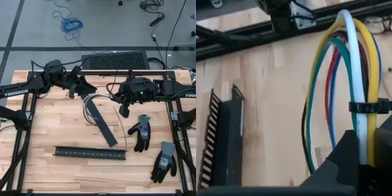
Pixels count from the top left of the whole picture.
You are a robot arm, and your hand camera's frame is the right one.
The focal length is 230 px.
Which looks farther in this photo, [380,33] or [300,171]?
[380,33]

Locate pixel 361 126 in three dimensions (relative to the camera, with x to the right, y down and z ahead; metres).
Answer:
(0.029, 0.012, 0.093)

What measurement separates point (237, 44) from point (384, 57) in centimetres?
37.4

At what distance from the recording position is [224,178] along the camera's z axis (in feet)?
1.357

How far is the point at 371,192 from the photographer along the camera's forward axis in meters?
0.080

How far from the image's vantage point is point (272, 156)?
1.421 ft

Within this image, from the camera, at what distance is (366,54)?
0.104m

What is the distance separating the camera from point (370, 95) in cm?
9.6

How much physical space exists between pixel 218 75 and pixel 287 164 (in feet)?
1.002

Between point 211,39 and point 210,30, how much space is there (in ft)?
0.065

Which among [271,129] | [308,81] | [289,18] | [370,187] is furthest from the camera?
[289,18]

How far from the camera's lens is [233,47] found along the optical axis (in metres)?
0.627

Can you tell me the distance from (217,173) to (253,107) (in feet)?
0.487

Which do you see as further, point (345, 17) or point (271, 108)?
point (271, 108)

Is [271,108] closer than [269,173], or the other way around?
[269,173]

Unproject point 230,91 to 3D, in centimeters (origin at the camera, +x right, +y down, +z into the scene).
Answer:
(-14.0, -1.4, 55.8)

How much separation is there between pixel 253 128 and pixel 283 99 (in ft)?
0.287

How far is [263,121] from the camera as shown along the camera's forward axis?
1.592 feet

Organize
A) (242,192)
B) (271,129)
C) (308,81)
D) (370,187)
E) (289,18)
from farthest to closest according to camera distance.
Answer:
1. (289,18)
2. (308,81)
3. (271,129)
4. (370,187)
5. (242,192)

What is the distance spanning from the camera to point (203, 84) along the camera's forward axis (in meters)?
0.591

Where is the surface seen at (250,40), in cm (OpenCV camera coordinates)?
(-10.6, -14.8, 62.2)

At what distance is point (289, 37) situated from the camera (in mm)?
623

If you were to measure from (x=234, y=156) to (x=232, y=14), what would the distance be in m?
0.482
